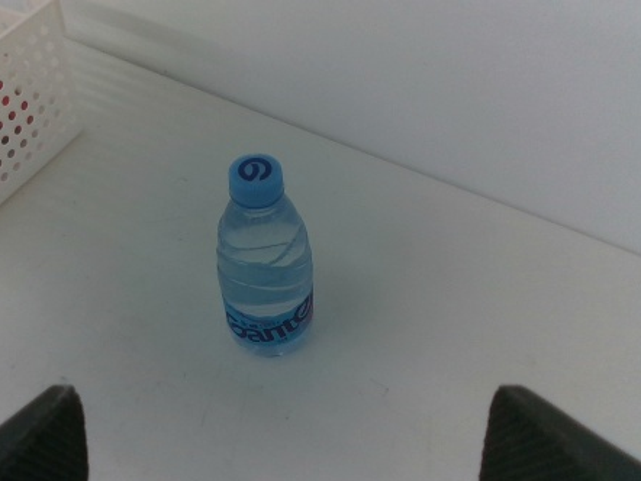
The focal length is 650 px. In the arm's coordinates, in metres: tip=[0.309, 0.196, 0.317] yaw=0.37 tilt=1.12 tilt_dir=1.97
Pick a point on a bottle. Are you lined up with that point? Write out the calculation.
Bottle: pixel (267, 275)
Spot straight below the gripper: below the image
Gap right in the image ≈ -0.007 m
Gap up in the image ≈ 0.219 m
Image right, in the arm's axes = (cos(yaw), sin(yaw)) = (cos(0.37), sin(0.37)) = (0.932, 0.362)
Image up, in the arm's axes = (-sin(yaw), cos(yaw)) = (-0.362, 0.932)
Move = gap right × image right + gap up × image up = -0.007 × (0.932, 0.362) + 0.219 × (-0.362, 0.932) = (-0.086, 0.202) m
New position = tip + move = (0.309, 0.196) + (-0.086, 0.202) = (0.223, 0.398) m
Distance to move = √((-0.086)² + 0.202²) = 0.220 m
Lined up (within 0.02 m)? 0.220 ≥ 0.02, so no
